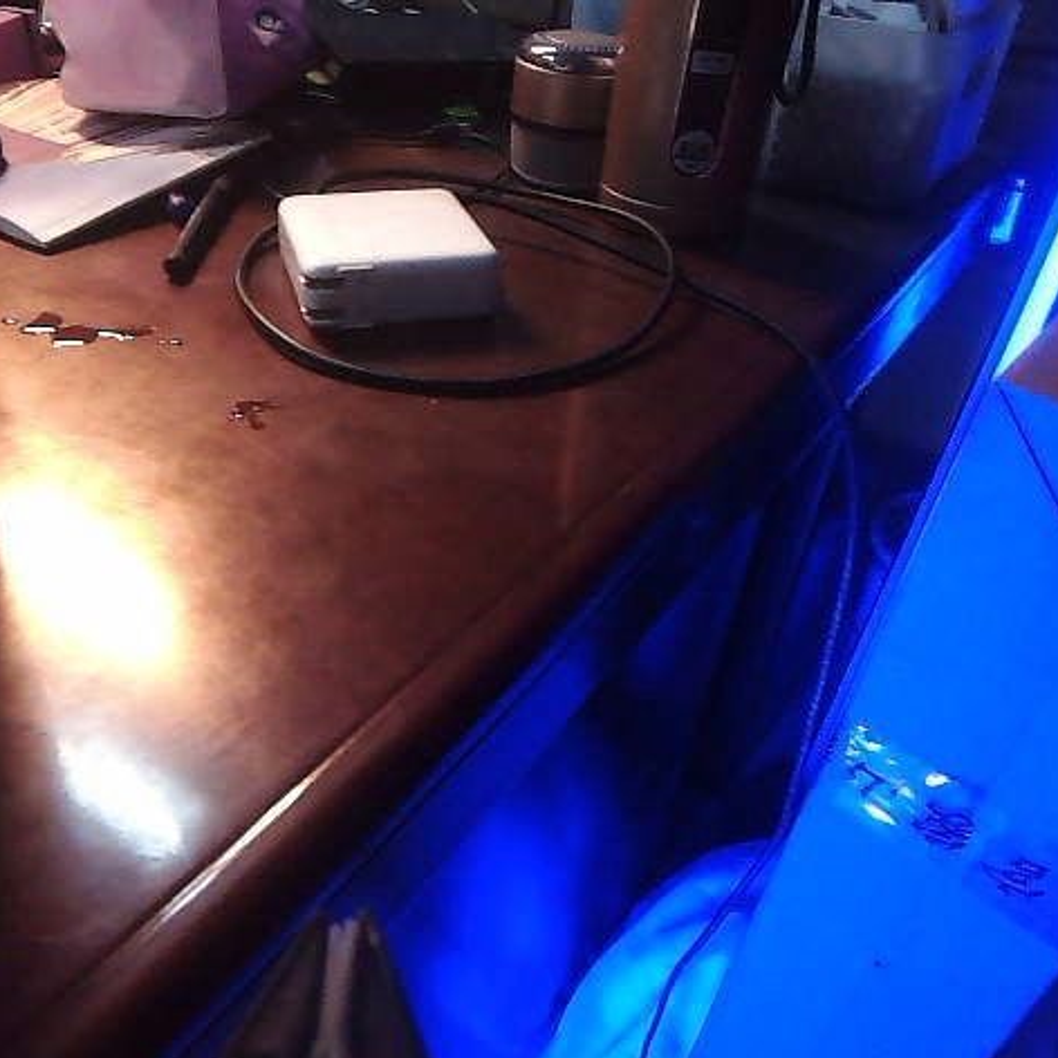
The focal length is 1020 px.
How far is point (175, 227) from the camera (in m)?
0.479
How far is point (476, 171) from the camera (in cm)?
55.0
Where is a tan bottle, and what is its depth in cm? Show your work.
Position in the image: (687, 115)
Endpoints: (613, 93), (765, 123)
Span in pixels = √((765 − 613)² + (123 − 93)²) = 155 px
True span ≈ 7.0 cm
Distance = focal length × true span / span in pixels = 1020 × 7.0 / 155 = 46.1 cm
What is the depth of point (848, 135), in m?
0.519
